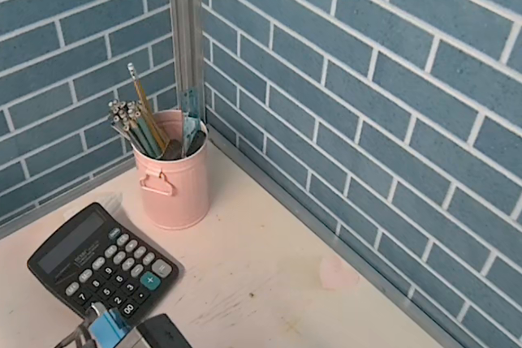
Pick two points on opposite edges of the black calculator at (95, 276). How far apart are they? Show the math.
Real span ~ 11.4 cm
Opposite edges: (71, 306), (133, 232)
Span in pixels = sqrt((133 - 71)**2 + (306 - 232)**2) = 97 px
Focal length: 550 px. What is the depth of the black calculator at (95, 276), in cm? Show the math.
Depth = focal length * real span / span in pixels = 550 * 11.4 / 97 = 64.6 cm
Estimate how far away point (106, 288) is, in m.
0.646
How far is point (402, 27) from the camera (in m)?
0.511
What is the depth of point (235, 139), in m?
0.844
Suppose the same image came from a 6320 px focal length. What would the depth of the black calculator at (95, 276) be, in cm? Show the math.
Depth = focal length * real span / span in pixels = 6320 * 11.4 / 97 = 742.8 cm
